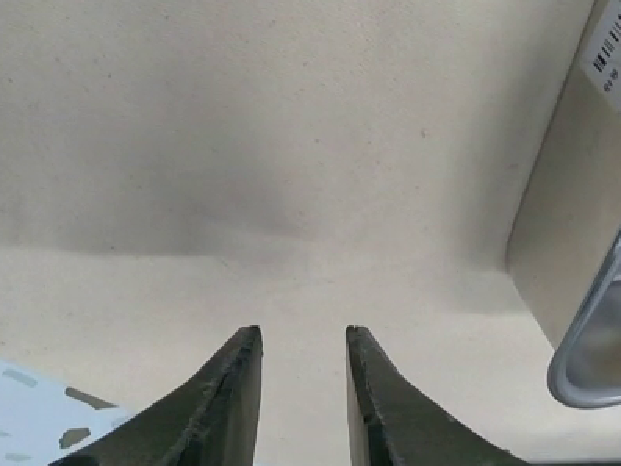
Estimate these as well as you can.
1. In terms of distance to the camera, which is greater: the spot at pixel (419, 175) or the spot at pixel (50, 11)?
the spot at pixel (419, 175)
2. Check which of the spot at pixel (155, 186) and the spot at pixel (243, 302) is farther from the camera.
the spot at pixel (243, 302)
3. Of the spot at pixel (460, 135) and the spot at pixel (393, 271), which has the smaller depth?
the spot at pixel (460, 135)
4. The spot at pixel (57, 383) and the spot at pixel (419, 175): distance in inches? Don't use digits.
five inches
